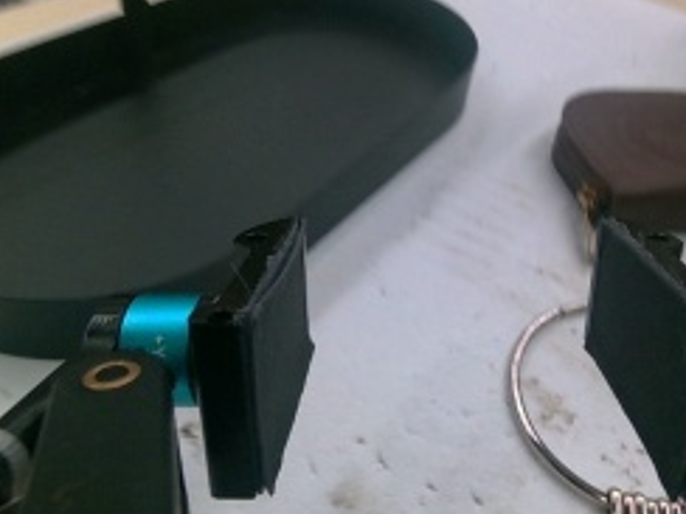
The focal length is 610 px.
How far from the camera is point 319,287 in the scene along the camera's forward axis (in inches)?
9.14

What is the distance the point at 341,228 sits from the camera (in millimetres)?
256

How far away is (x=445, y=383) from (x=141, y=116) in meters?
0.194

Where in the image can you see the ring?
[524, 386]

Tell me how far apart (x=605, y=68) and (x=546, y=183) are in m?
0.148

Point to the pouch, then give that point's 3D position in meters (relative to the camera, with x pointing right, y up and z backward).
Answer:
(681, 161), at (0.153, 0.043, -0.263)

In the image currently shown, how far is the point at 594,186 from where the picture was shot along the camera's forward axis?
259mm

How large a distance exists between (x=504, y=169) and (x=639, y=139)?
6.4 centimetres

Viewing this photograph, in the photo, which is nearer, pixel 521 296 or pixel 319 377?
pixel 319 377

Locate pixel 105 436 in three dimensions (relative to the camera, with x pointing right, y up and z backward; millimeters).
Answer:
(-23, -17, -61)

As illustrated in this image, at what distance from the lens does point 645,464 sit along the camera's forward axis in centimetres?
18.8

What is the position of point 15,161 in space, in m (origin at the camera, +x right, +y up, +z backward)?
(-0.136, 0.040, -0.268)

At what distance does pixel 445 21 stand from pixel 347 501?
0.278m

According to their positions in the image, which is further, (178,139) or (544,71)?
(544,71)

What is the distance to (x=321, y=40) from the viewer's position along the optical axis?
371mm

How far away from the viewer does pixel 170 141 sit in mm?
287

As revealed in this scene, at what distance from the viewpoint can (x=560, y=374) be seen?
211mm

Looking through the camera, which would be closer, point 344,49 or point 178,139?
point 178,139

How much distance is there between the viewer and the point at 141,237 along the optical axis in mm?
242
